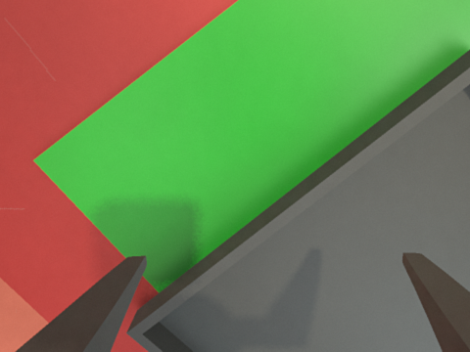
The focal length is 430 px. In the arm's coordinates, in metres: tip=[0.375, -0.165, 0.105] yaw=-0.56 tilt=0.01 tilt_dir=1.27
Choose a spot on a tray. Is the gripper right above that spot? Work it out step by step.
Tray: pixel (406, 198)
Going straight down, the gripper lands at: (274, 170)
Offset right in the picture: about 0.073 m
Offset up in the picture: about -0.017 m
Picture right, in the arm's axes = (cos(yaw), sin(yaw)) = (cos(-0.56), sin(-0.56)) = (0.847, -0.531)
Picture up, in the arm's axes = (-sin(yaw), cos(yaw)) = (0.531, 0.847)
Move = offset right * picture right + offset up * picture up = 0.073 * (0.847, -0.531) + (-0.017) * (0.531, 0.847) = (0.053, -0.053) m
New position = tip + move = (0.375, -0.165) + (0.053, -0.053) = (0.428, -0.218) m
Distance to move = sqrt(0.053^2 + (-0.053)^2) = 0.075 m
Lined up (within 0.02 m)? 0.075 >= 0.02, so no
